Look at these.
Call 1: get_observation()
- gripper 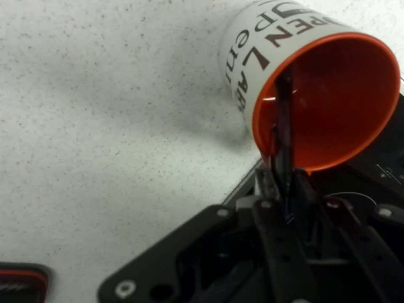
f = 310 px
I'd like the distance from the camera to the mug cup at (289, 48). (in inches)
roughly 5.7 in
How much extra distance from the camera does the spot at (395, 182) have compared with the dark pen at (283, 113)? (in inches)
roughly 7.0 in
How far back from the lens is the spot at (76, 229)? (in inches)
roughly 12.4 in
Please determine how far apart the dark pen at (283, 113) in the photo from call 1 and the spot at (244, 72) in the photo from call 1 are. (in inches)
roughly 1.3 in
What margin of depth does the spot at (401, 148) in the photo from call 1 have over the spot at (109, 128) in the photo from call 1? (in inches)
roughly 2.1 in
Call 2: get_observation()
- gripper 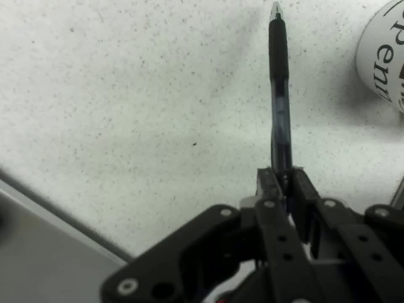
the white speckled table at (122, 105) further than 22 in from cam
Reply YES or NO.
NO
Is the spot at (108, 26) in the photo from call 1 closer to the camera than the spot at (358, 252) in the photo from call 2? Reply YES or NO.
NO
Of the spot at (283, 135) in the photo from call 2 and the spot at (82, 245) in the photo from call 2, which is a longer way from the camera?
the spot at (82, 245) in the photo from call 2
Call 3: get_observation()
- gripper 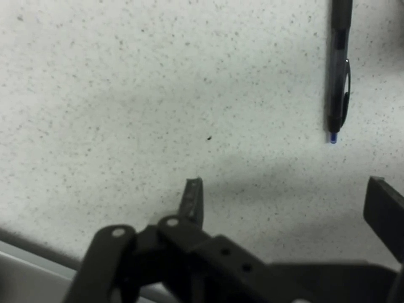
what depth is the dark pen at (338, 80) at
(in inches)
roughly 8.1 in
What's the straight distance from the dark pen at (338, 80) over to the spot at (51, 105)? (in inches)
roughly 7.3 in
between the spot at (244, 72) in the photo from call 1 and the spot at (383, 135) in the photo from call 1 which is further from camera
the spot at (383, 135) in the photo from call 1
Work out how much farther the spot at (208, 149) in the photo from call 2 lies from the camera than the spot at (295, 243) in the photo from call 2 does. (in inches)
roughly 7.5 in
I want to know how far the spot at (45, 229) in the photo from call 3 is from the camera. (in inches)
roughly 9.3 in
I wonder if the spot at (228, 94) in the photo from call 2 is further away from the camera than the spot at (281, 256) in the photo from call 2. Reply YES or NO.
YES
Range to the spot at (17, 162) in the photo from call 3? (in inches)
roughly 8.3 in
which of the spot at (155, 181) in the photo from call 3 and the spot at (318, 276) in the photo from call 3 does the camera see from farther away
the spot at (155, 181) in the photo from call 3
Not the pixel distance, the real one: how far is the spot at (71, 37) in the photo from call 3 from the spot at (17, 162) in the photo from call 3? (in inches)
roughly 3.6 in
